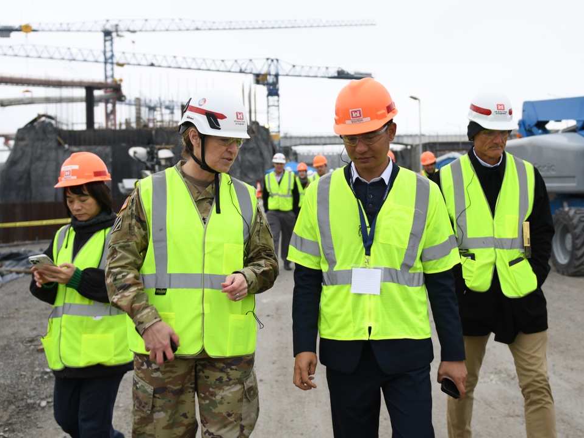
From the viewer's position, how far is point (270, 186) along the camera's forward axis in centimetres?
1142

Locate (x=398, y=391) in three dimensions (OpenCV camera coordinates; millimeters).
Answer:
(491, 799, 2523)

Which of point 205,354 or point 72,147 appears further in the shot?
point 72,147

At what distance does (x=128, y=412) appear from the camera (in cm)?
473

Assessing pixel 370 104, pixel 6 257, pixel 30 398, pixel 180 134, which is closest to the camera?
pixel 370 104

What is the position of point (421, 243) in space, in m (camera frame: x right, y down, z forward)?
(0.63, 0.12, 2.63)

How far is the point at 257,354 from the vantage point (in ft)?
19.8

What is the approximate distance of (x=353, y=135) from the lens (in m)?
2.61

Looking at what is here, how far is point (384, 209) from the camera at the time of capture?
2611 mm

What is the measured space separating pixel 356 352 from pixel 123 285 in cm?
114

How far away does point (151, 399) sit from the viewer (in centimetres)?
264

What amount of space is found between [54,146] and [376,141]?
30246 mm

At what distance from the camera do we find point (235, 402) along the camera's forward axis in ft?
8.94

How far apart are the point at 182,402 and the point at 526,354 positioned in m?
2.07

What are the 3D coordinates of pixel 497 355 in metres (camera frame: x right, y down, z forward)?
(2.18, 1.45, 5.79)

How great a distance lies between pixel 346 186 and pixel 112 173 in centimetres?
2751

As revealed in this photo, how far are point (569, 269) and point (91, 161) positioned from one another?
871cm

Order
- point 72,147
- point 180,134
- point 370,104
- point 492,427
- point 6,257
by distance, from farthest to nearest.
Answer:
point 72,147 → point 6,257 → point 492,427 → point 180,134 → point 370,104

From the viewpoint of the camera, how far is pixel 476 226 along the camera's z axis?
3.40 m

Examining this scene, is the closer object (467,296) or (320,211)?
(320,211)

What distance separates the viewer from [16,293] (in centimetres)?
952

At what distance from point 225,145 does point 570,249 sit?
8.74 metres

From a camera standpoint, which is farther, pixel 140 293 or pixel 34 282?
pixel 34 282
